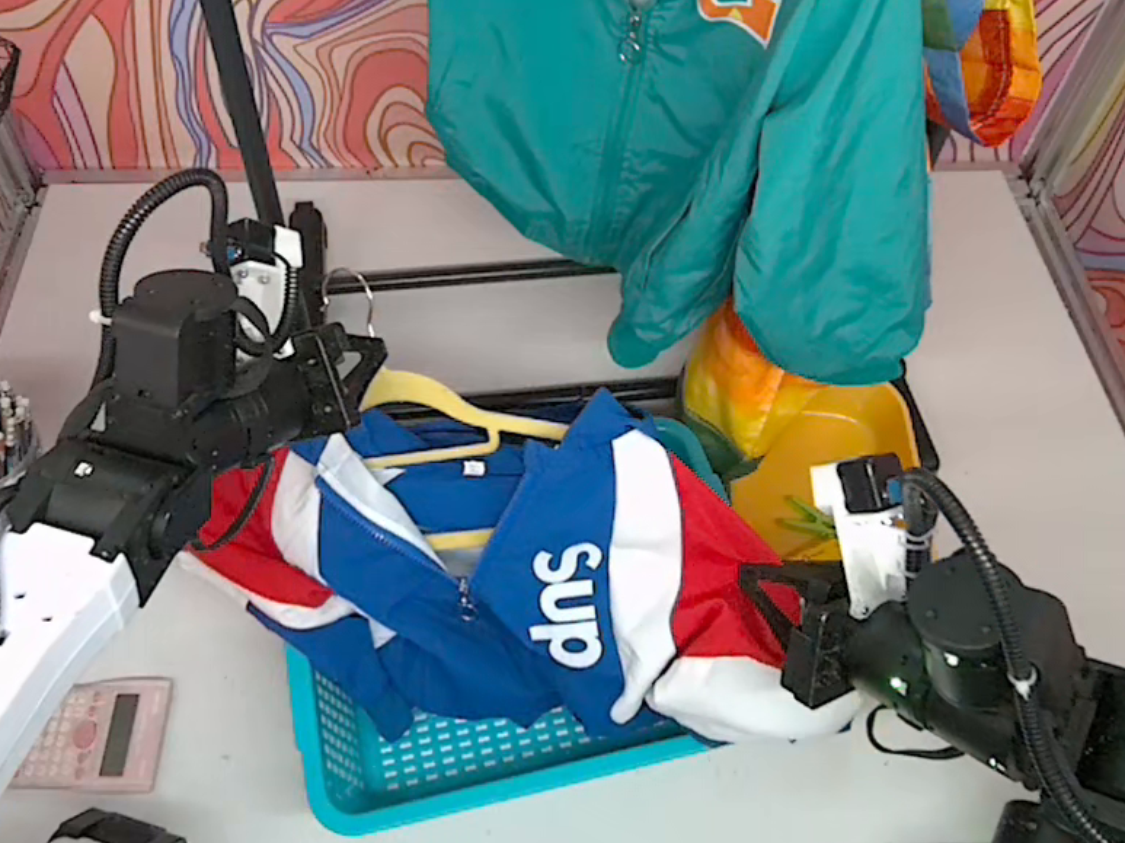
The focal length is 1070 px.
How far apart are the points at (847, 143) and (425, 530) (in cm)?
39.6
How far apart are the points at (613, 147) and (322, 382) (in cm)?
29.8
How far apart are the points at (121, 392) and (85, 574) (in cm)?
10.5
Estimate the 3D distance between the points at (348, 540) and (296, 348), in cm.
16.0
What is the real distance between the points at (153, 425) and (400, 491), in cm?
24.1
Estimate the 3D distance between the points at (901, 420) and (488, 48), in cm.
49.7
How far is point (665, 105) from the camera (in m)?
0.771
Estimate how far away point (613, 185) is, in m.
0.844
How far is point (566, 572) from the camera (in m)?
0.756
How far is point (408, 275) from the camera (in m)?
1.095
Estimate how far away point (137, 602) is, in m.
0.543
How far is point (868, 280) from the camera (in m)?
0.704
